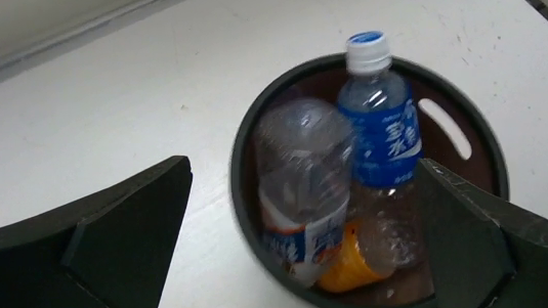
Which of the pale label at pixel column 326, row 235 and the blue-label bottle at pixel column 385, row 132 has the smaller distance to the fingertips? the blue-label bottle
